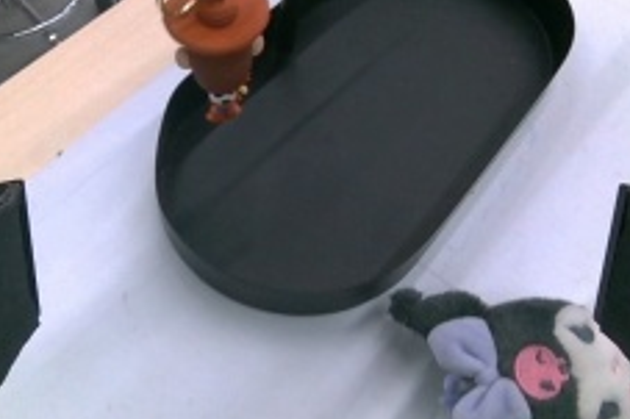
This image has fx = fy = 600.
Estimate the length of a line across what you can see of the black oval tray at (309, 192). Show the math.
Actual span: about 14.4 cm
Edges: (273, 49), (463, 194)
Span in pixels = sqrt((463 - 273)^2 + (194 - 49)^2) = 239 px
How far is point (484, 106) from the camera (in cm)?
35.9
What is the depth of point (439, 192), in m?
0.325
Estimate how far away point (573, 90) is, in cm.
37.0
